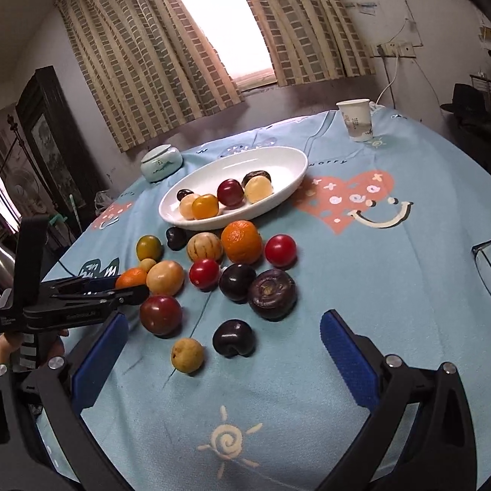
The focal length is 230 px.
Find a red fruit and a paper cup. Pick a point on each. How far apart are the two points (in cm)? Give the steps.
Red fruit: at (280, 251), depth ≈ 21.2 cm
Paper cup: at (355, 111), depth ≈ 34.0 cm
Difference across the image ≈ 33.1 cm
Depth difference = 34.0 - 21.2 = 12.8 cm
Distance = √(difference across the image² + depth difference²) = √(33.1² + 12.8²) = 35.5 cm
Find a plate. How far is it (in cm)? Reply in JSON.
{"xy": [286, 164], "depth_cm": 37.9}
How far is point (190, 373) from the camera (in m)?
0.168
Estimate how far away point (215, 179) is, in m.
0.459
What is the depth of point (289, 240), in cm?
21.6
